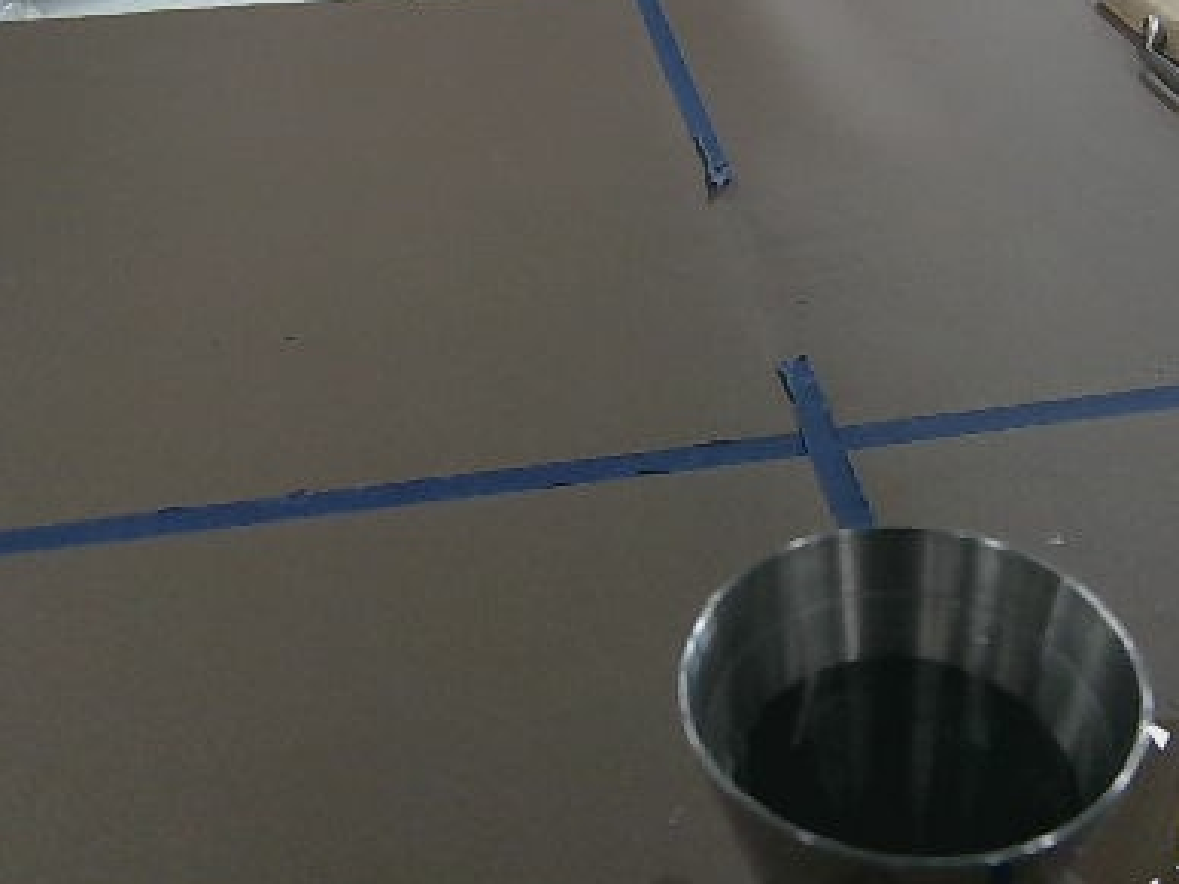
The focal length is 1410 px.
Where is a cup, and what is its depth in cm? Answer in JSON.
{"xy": [919, 712], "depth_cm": 16.8}
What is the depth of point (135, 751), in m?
0.287
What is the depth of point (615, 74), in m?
0.607
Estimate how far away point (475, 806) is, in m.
0.274
